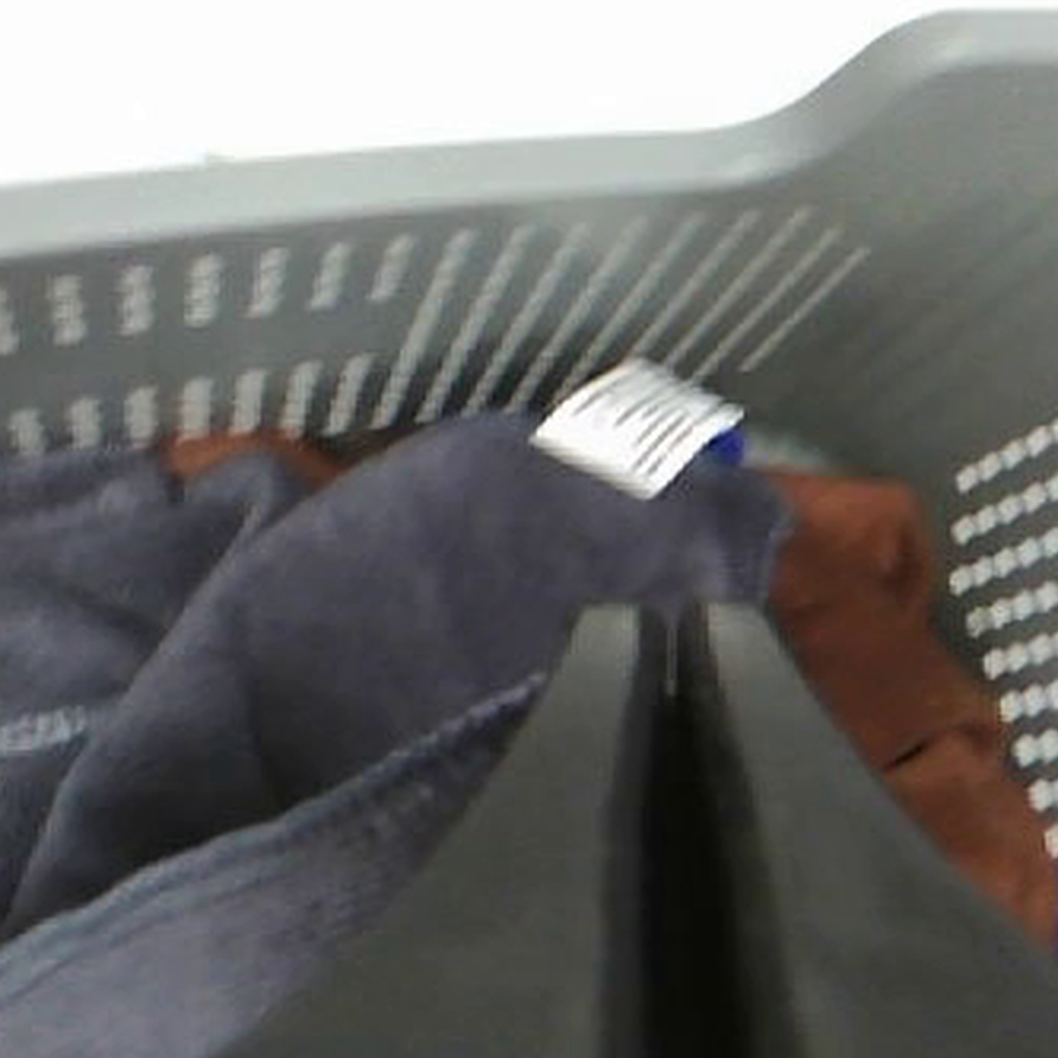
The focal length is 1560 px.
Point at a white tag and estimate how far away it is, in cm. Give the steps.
Position in the image: (637, 424)
Endpoints: (610, 481), (666, 374)
Apparent size = sqrt((666 - 610)^2 + (481 - 374)^2) = 121 px
Physical size: about 2.4 cm
Distance from the camera = focal length * physical size / apparent size = 1560 * 2.4 / 121 = 30.9 cm
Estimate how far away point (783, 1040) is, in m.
0.065
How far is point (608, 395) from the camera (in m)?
0.305
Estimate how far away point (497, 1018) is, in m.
0.067
